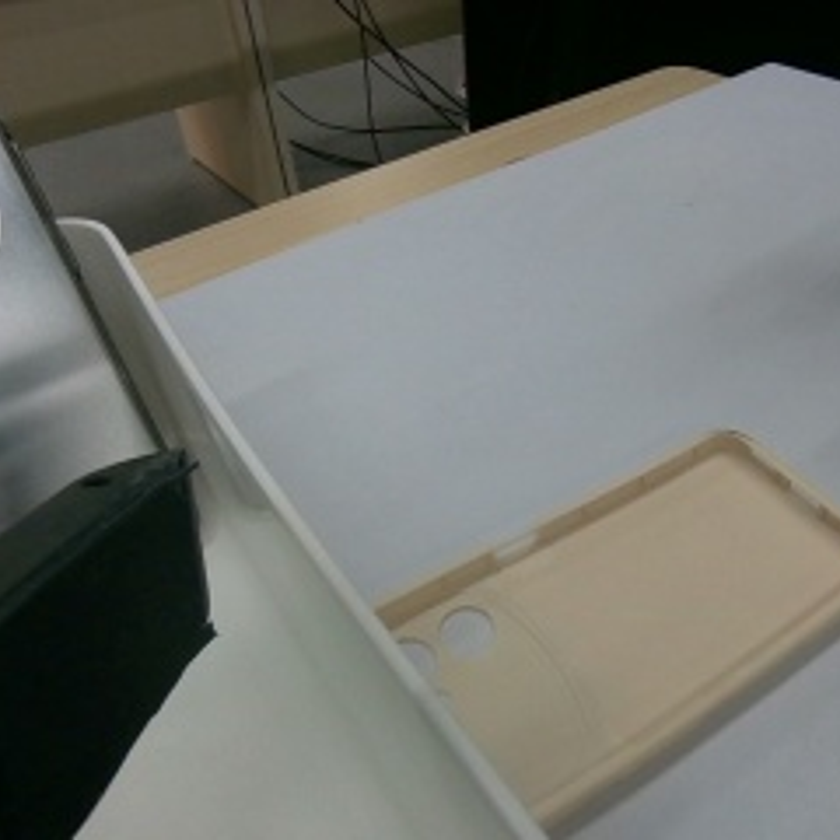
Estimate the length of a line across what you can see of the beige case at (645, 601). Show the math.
Actual size: about 8.2 cm
Edges: (580, 508), (720, 709)
Size in pixels = sqrt((720 - 580)^2 + (709 - 508)^2) = 245 px
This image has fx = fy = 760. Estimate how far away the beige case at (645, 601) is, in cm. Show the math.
Depth = focal length * actual size / size in pixels = 760 * 8.2 / 245 = 25.4 cm
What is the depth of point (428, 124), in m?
2.183
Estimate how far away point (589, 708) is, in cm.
22.1
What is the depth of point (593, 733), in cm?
21.5
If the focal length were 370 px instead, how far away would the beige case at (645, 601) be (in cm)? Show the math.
Depth = focal length * actual size / size in pixels = 370 * 8.2 / 245 = 12.4 cm
